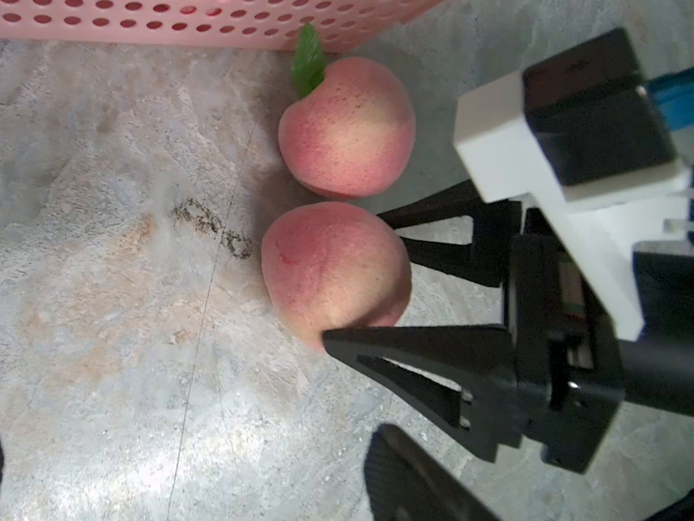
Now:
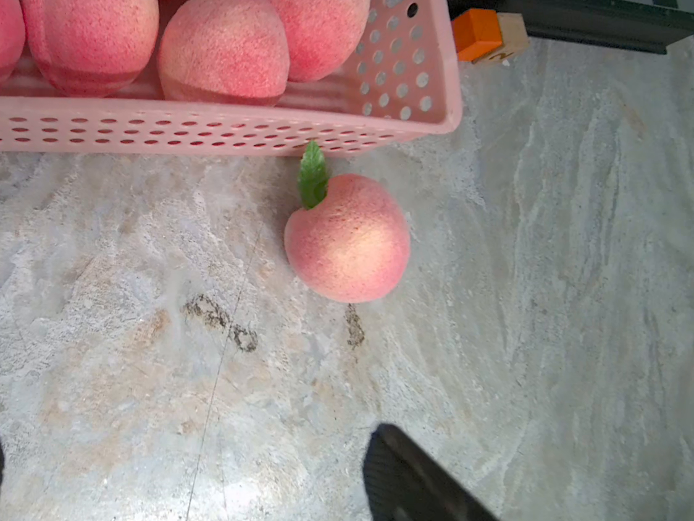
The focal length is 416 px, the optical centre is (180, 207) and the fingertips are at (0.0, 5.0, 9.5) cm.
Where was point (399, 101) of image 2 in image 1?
out of view
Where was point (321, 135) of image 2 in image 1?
[316, 12]
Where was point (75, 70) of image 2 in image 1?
out of view
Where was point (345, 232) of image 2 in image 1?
[346, 112]
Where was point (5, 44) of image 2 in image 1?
out of view
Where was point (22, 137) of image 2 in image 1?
out of view
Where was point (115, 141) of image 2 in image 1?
[87, 19]
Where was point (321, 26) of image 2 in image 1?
out of view
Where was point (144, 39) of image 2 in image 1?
out of view
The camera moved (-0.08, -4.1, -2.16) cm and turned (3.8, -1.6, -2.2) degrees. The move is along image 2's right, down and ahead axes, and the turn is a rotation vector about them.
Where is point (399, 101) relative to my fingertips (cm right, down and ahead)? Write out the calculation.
In image 1: out of view, so can't triangulate
Depth by eye ≈ 27.6 cm
Right of the camera ≈ 14.6 cm
Down from the camera ≈ -6.6 cm
From the fingertips = (right, down, depth) − fingertips = (14.6, -6.6, 27.6) − (0.0, 5.0, 9.5) = (14.6, -11.6, 18.1) cm
If I closed now, would that point be between the fingertips? no
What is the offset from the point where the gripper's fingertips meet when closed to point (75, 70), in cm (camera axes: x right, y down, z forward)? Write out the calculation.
In image 1: out of view, so can't triangulate
Depth by eye ≈ 22.3 cm
Right of the camera ≈ -5.6 cm
Down from the camera ≈ -6.9 cm
From the fingertips = (right, down, depth) − fingertips = (-5.6, -6.9, 22.3) − (0.0, 5.0, 9.5) = (-5.6, -11.9, 12.8) cm
If I closed now, would that point be between the fingertips? no
